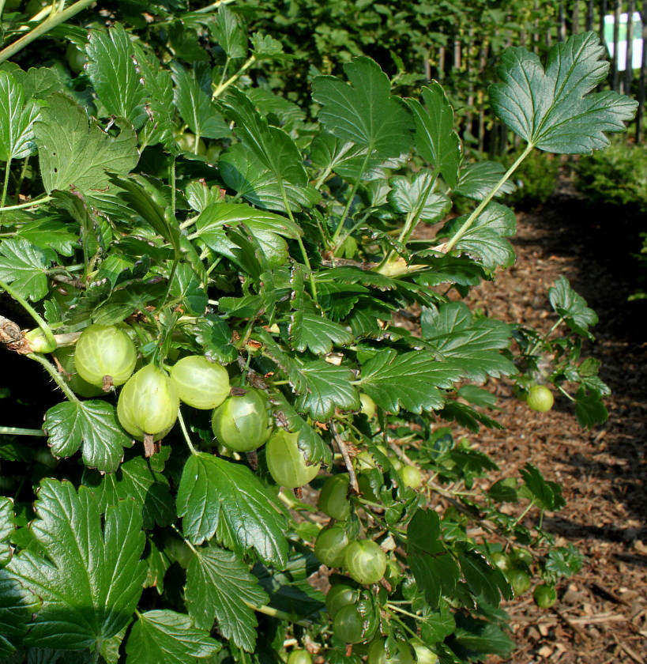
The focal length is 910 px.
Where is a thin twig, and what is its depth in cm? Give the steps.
Position in the image: (346, 459)
Edges: (332, 422), (358, 495)
Size in pixels = √((358 - 332)² + (495 - 422)²) = 77 px
Physical size ≈ 2.1 cm
Distance = focal length × physical size / size in pixels = 910 × 2.1 / 77 = 24.8 cm
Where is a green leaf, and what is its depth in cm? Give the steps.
Position in the image: (82, 567)
Edges: (77, 648), (85, 488)
Size in pixels = √((85 - 77)² + (648 - 488)²) = 160 px
Physical size ≈ 4.0 cm
Distance = focal length × physical size / size in pixels = 910 × 4.0 / 160 = 22.8 cm
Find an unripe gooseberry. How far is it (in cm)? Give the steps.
Position in the image: (148, 404)
Edges: (143, 439), (153, 365)
Size in pixels = √((153 - 143)² + (439 - 365)²) = 75 px
Physical size ≈ 1.8 cm
Distance = focal length × physical size / size in pixels = 910 × 1.8 / 75 = 21.8 cm
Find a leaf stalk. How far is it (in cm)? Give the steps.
Position in the image: (487, 200)
Edges: (445, 252), (532, 144)
Size in pixels = √((532 - 445)² + (252 - 144)²) = 139 px
Physical size ≈ 4.1 cm
Distance = focal length × physical size / size in pixels = 910 × 4.1 / 139 = 26.8 cm
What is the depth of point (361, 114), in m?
0.263
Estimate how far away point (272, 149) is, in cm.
24.5
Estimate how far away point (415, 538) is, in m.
0.264
